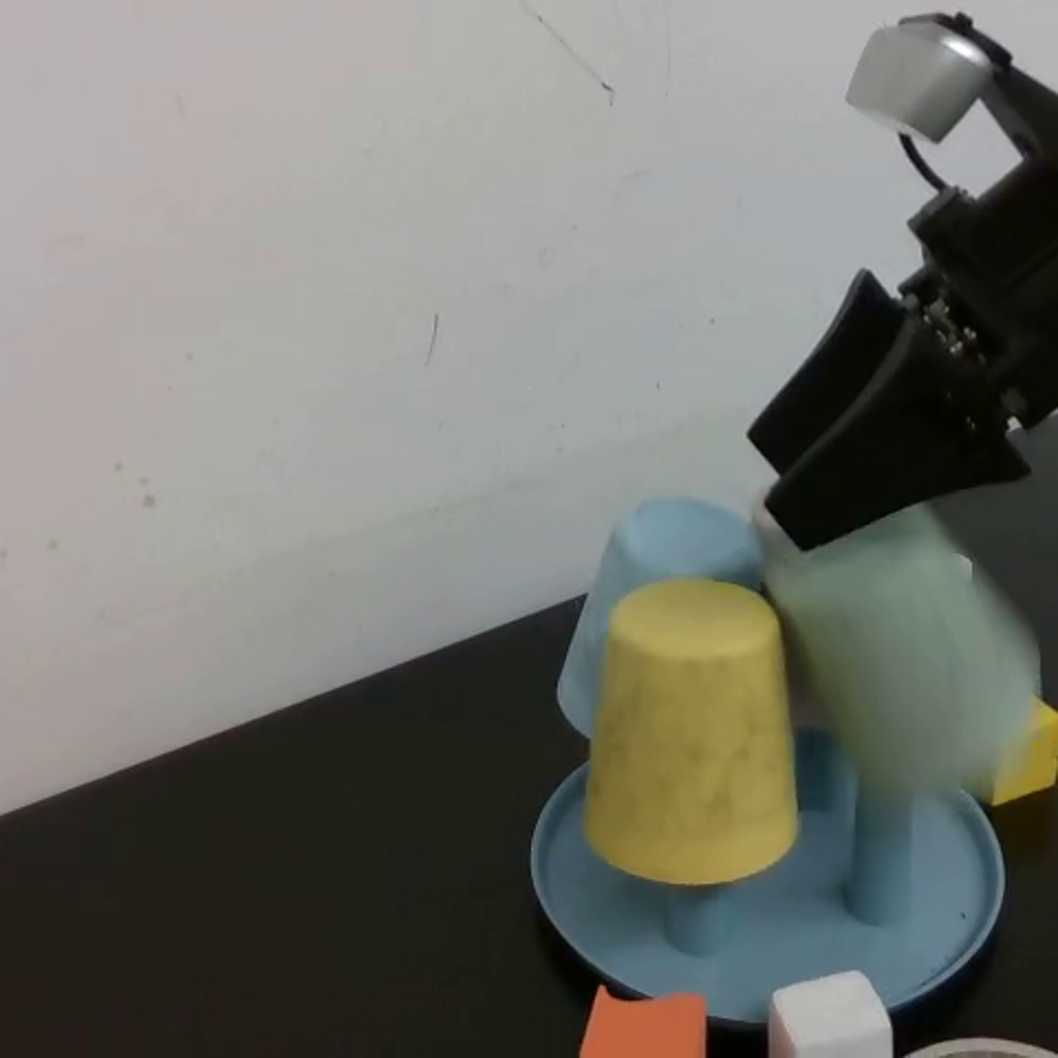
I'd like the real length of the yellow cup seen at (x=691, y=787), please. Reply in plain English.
The longest side of the yellow cup seen at (x=691, y=787) is approximately 4.2 in.
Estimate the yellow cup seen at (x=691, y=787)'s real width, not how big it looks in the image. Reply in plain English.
The yellow cup seen at (x=691, y=787) is approximately 2.8 in in width.
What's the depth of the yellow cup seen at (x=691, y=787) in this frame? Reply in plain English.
The z-distance from the camera to the yellow cup seen at (x=691, y=787) is 18.2 in.
